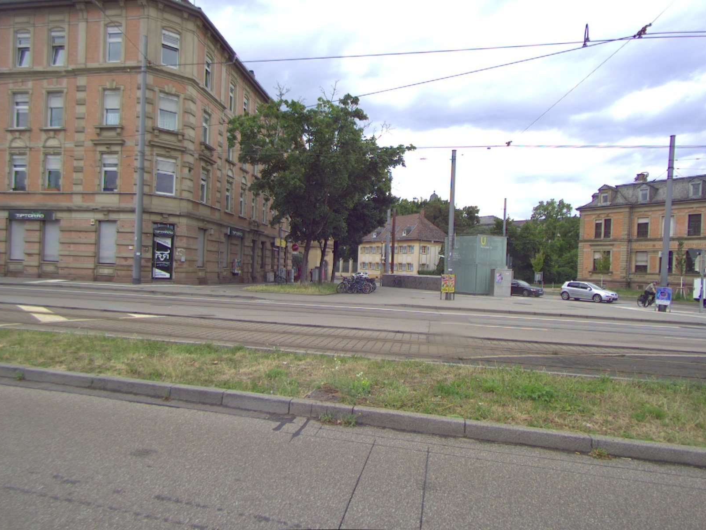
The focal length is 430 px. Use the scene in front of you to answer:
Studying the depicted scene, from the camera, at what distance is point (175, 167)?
24839mm

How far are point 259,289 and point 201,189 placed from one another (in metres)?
9.75

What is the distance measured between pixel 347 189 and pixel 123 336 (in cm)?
2088

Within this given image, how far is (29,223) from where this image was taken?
24.6 metres

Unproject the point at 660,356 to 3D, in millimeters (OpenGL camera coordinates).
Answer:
(5706, -1629, -8279)

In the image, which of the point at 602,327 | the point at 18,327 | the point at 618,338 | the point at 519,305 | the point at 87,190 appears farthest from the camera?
the point at 87,190

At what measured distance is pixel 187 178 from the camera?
2556 cm

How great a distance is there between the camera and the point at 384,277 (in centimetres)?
4471

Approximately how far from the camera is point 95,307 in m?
11.2

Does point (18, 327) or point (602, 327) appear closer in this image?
point (18, 327)

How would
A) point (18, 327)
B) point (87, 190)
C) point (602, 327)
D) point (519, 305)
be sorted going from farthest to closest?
point (87, 190) > point (519, 305) > point (602, 327) > point (18, 327)

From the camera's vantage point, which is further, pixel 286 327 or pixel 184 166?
pixel 184 166

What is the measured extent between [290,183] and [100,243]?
11.6 metres

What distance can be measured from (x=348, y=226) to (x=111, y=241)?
1838 cm

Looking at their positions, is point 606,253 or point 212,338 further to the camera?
point 606,253

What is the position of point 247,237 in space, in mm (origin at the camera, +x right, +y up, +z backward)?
(-8724, 2168, -35383)

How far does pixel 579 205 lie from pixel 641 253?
974cm

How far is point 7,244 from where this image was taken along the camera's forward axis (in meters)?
25.2

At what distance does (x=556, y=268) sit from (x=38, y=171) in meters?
74.2

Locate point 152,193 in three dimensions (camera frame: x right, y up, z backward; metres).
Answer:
(-11.29, 3.88, -24.10)

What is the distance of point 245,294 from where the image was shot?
65.2 feet

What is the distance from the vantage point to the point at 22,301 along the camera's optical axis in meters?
11.8

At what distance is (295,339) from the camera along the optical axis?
7968 mm
